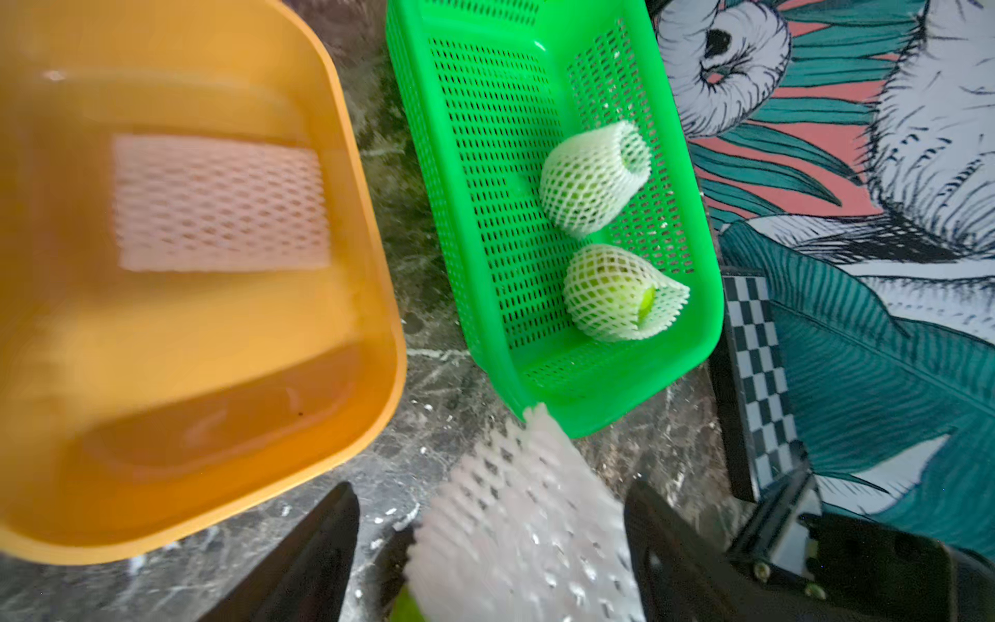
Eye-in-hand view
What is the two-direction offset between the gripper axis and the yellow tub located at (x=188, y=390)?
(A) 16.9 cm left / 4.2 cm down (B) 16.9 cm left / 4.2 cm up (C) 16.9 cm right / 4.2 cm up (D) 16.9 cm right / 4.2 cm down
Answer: A
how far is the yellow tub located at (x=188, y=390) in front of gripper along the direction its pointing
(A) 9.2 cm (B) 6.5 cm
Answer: A
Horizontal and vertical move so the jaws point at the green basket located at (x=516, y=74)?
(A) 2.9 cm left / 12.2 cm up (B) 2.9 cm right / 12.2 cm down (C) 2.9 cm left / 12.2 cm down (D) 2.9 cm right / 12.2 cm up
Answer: D
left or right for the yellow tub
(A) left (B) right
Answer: A
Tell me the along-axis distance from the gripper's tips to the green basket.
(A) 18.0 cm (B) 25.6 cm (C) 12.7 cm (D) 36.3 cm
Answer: D
